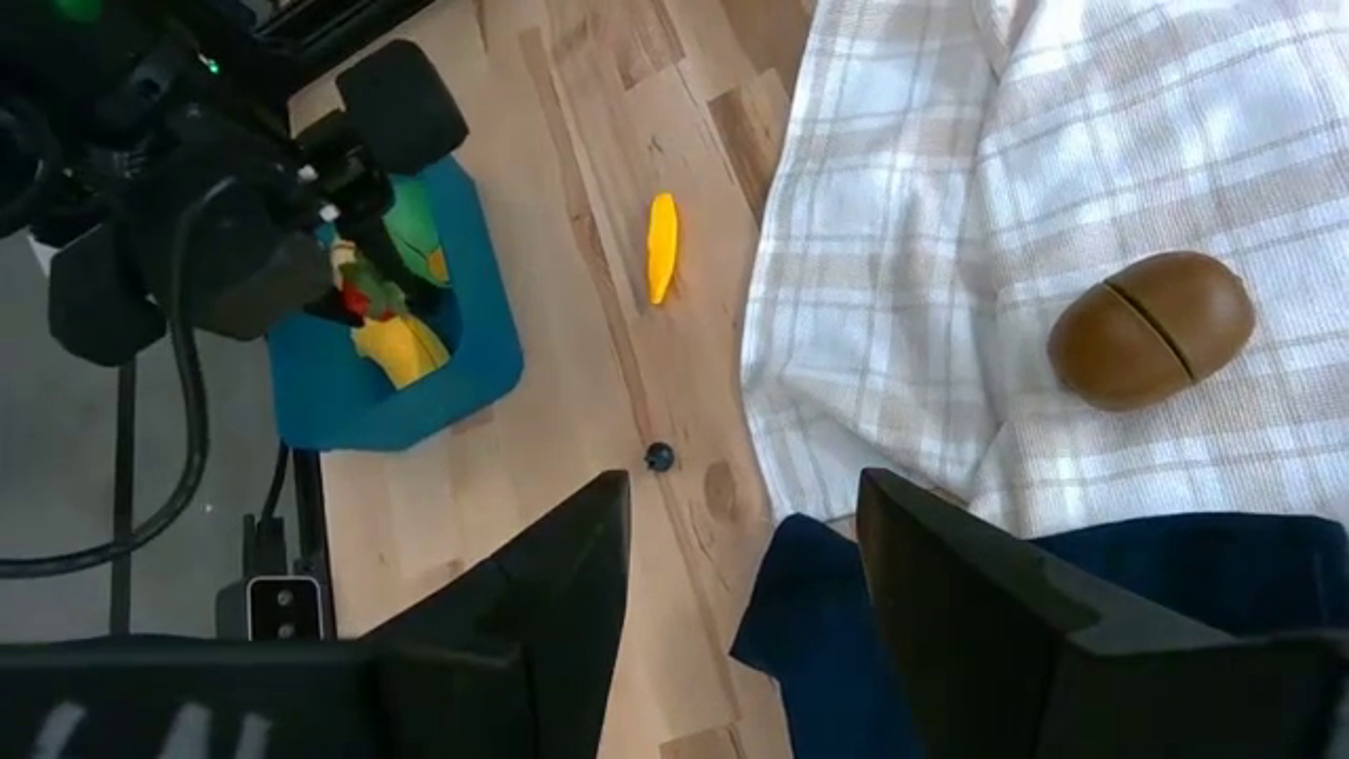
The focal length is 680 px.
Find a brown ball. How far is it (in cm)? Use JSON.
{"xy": [1154, 329], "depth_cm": 23.8}
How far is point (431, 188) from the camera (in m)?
0.383
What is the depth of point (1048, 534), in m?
0.253
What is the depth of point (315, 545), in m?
0.422
